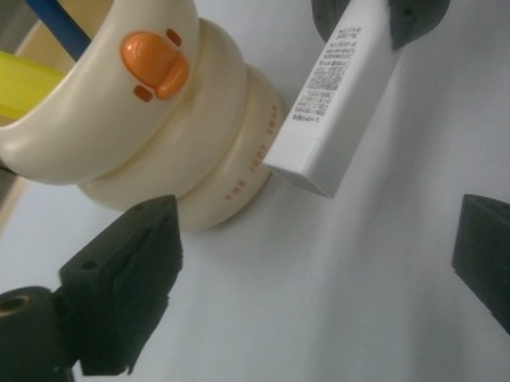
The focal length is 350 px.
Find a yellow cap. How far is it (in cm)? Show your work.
Pixel: (10, 83)
Edges: (4, 115), (22, 59)
Apparent span = sqrt((22 - 4)^2 + (115 - 59)^2) = 59 px
Physical span ≈ 2.3 cm
Distance from the camera = focal length * physical span / apparent span = 350 * 2.3 / 59 = 13.6 cm
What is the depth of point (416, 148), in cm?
14.9
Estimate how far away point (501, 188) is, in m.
0.126
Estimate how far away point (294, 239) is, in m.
0.161
